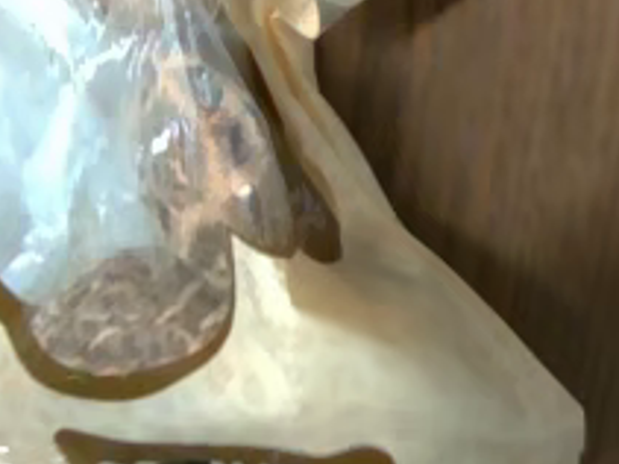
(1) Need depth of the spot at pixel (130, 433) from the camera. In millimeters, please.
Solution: 198
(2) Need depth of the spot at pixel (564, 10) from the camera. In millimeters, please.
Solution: 218
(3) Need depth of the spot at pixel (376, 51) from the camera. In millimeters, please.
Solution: 217
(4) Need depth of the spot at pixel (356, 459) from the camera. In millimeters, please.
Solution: 184
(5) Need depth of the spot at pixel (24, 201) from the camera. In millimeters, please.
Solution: 201
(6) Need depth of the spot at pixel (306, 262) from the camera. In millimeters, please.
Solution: 168
